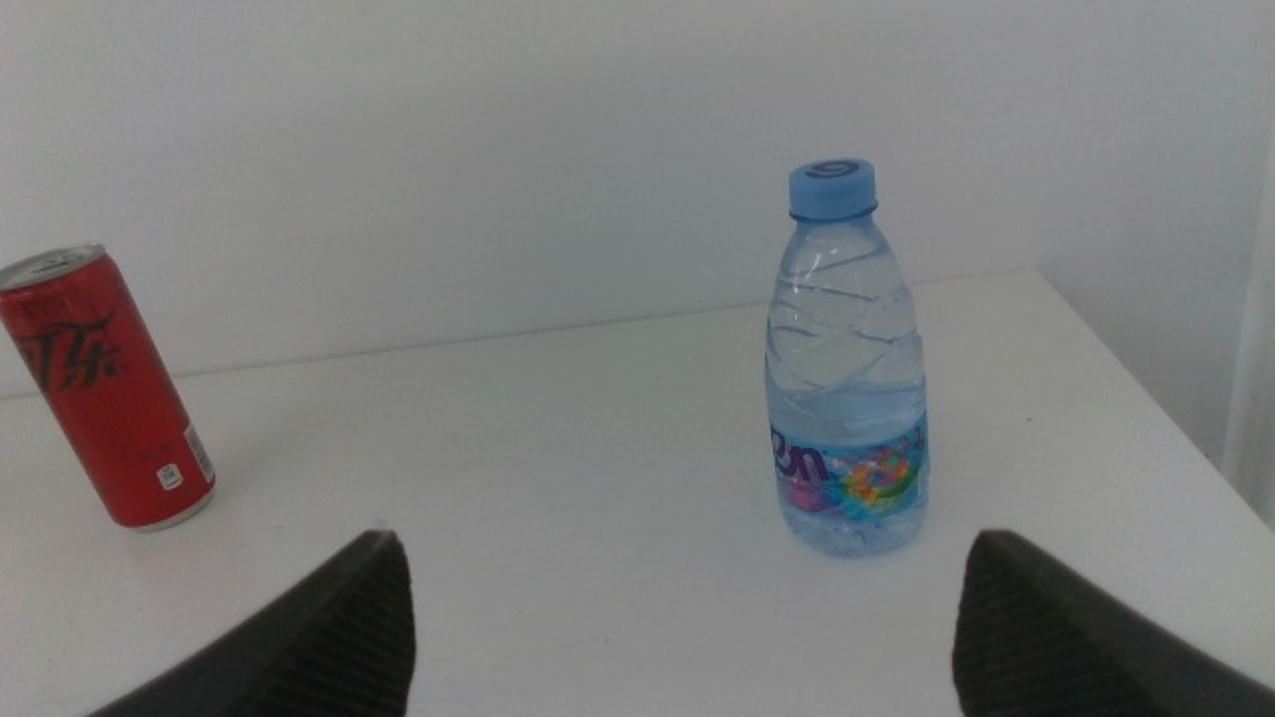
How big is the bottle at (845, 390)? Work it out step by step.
Physical span ≈ 15.9 cm
Opposite edges: (823, 161), (862, 553)
Apparent span = sqrt((862 - 823)^2 + (553 - 161)^2) = 394 px
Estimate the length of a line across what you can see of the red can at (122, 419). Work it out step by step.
Physical span ≈ 15.2 cm
Opposite edges: (41, 256), (174, 523)
Apparent span = sqrt((174 - 41)^2 + (523 - 256)^2) = 298 px
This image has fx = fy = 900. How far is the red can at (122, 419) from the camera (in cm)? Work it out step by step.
Distance = focal length * physical span / apparent span = 900 * 15.2 / 298 = 45.9 cm
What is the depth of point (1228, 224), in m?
0.581
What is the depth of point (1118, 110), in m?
0.553
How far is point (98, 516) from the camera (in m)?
0.496
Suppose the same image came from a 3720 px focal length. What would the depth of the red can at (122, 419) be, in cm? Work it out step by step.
Distance = focal length * physical span / apparent span = 3720 * 15.2 / 298 = 189.7 cm
